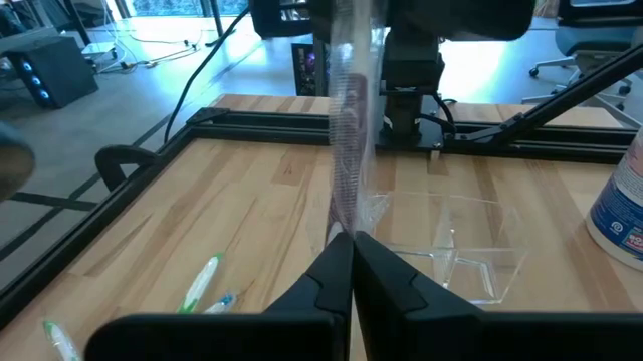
Say which is nearer to the lens: the point at x=103, y=226 or the point at x=128, y=70. -> point at x=103, y=226
The point at x=585, y=197 and the point at x=269, y=90: which one is nearer to the camera? -> point at x=585, y=197
Can you measure the point at x=353, y=269 to the point at x=358, y=91 (centimeters)? No need to be exact. Leave out the unit. -> 6
What distance separates the point at x=353, y=269 from the camera (centimeters)? No need to be exact. Leave out the unit. -> 8
What's the as-the-crow-flies distance from the point at x=585, y=197 to the point at x=103, y=226 (centimeters)? No need to be exact. Leave out the unit. -> 61
For this image, is the point at x=205, y=148 less than 20 cm away from the camera? (yes/no) -> No
What's the camera depth reading for the point at x=358, y=91 (centimeters)? No need to be exact. Leave out the unit. -> 11
